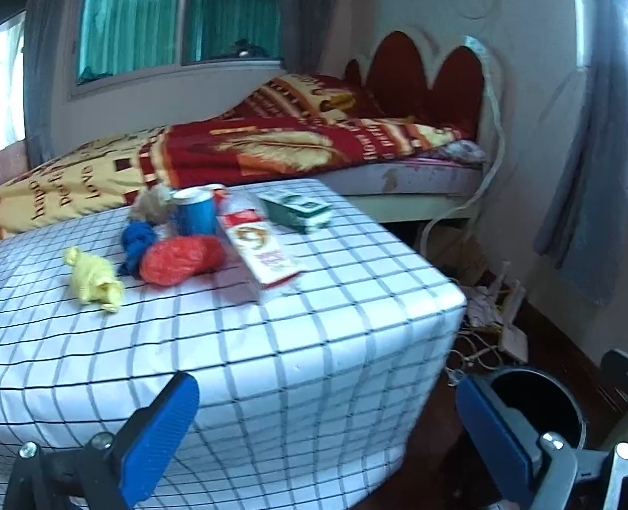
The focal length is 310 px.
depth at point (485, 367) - 751 mm
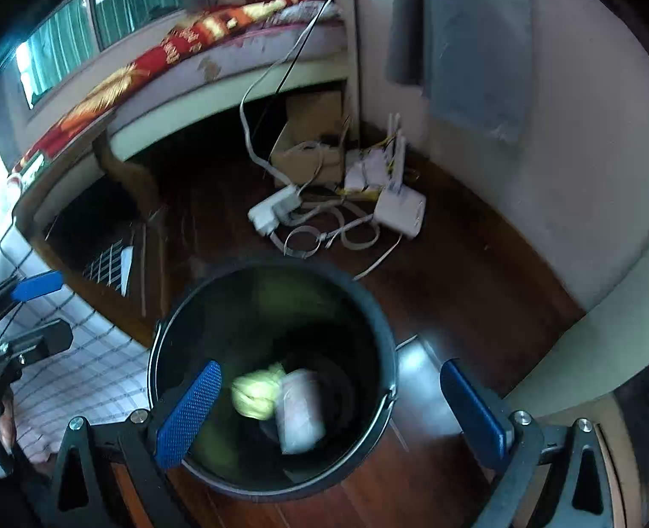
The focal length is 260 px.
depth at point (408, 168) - 742 mm
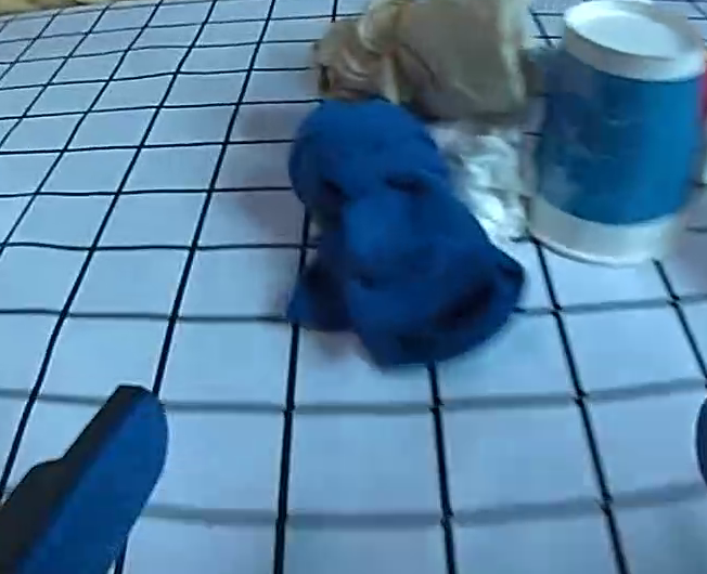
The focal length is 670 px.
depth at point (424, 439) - 194 mm
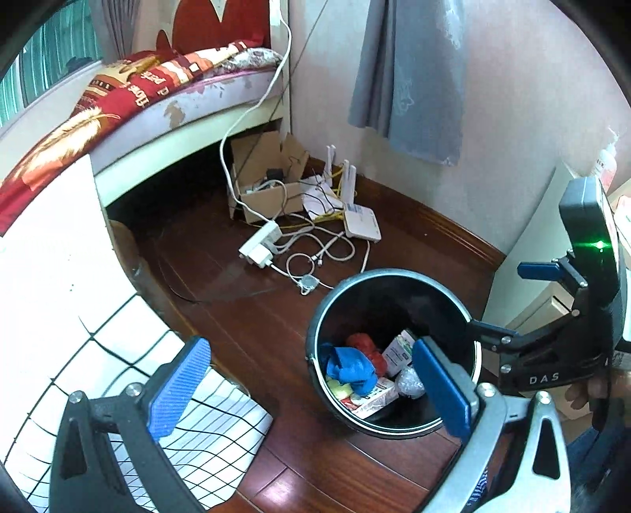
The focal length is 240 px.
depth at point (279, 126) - 847 mm
